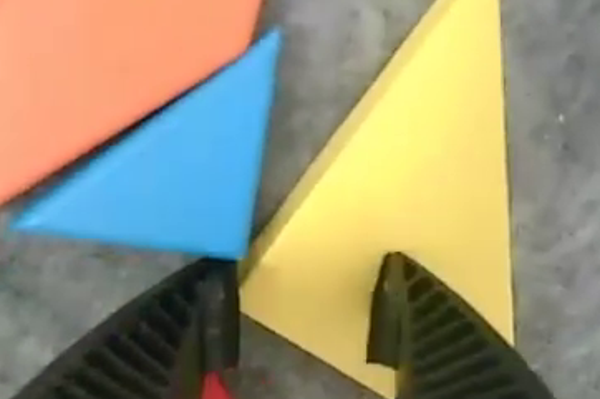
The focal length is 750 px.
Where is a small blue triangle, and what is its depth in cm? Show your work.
Pixel: (164, 171)
Endpoints: (142, 124), (239, 258)
Apparent span = √((239 - 142)² + (258 - 124)²) = 165 px
Actual span ≈ 2.6 cm
Depth = focal length × actual span / apparent span = 750 × 2.6 / 165 = 11.8 cm
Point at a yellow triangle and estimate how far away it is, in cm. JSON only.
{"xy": [413, 159], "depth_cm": 12.3}
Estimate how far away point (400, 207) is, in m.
0.125
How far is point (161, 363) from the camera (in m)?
0.100
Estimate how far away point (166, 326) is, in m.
0.105
